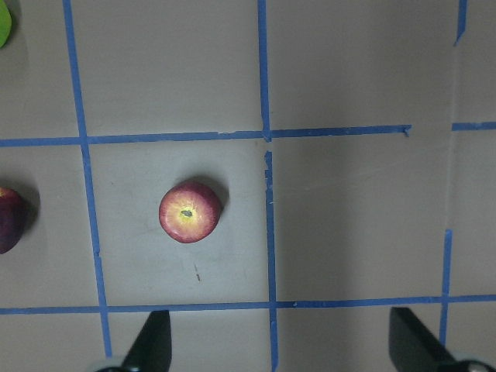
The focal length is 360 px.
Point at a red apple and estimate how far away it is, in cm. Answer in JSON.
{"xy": [190, 207], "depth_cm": 41.8}
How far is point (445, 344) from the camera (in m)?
0.513
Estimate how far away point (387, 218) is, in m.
0.481
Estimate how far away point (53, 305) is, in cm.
51.1
